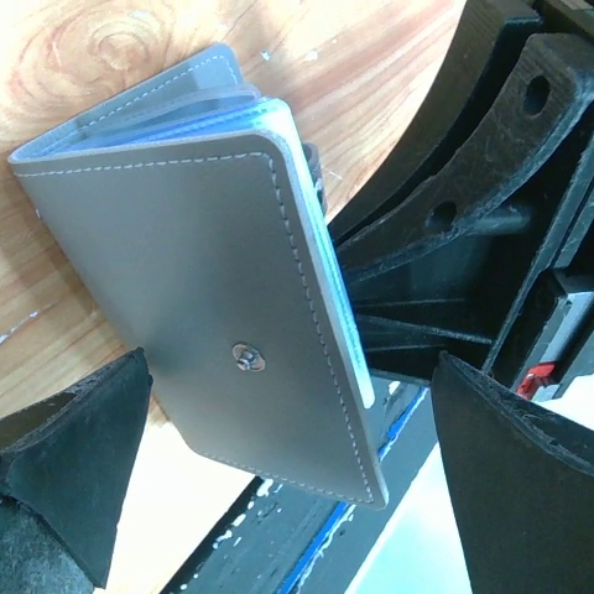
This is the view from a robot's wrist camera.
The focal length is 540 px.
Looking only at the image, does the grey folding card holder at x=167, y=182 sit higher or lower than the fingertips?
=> Higher
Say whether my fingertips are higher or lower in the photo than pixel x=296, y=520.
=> Higher
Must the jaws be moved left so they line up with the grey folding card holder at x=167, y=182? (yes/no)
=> Yes
